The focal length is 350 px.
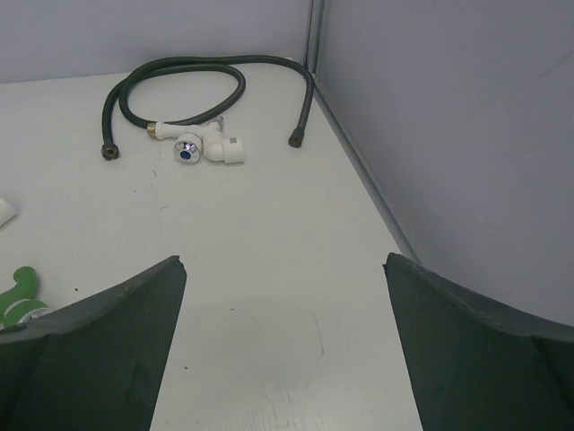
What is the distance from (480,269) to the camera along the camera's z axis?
1.274 ft

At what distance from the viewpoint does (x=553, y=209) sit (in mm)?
296

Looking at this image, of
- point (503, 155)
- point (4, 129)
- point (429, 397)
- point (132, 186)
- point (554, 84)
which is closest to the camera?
point (429, 397)

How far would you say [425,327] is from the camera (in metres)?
0.11

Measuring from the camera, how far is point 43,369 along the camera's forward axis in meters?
0.06

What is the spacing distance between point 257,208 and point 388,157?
0.690 ft

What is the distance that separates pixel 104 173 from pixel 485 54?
0.49m

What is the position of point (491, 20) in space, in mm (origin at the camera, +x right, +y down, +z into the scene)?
(187, -184, 320)

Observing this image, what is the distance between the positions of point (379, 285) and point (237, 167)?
26.3 centimetres

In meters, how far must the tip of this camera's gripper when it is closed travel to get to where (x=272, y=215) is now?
0.32

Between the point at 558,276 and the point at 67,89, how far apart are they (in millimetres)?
749

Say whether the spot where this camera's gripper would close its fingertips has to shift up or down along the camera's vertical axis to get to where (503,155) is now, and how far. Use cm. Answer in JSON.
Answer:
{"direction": "up", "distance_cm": 7.9}

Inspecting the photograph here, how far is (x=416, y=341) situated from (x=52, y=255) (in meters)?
0.44

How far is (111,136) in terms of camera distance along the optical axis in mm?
531

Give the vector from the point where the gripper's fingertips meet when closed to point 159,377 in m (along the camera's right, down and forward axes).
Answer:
(-0.043, 0.037, -0.029)

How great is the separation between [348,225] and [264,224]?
0.11 m

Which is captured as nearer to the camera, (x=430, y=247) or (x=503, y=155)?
(x=503, y=155)

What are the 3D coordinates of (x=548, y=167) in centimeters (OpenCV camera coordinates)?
(22.1, -4.5, 29.4)

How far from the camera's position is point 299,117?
1.993 ft

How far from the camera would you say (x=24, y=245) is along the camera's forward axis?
0.42 meters

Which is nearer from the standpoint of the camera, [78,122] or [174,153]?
[174,153]

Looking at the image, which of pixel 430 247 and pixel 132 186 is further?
pixel 132 186

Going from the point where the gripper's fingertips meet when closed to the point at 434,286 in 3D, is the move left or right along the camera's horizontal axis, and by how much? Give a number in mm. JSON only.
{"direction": "right", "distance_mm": 45}

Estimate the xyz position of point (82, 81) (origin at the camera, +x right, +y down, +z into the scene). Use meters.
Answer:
(-0.372, -0.250, 0.625)

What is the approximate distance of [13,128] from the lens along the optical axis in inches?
21.18

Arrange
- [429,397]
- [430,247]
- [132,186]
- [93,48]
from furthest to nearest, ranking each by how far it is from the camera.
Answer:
[93,48], [132,186], [430,247], [429,397]

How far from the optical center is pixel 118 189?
18.89 inches
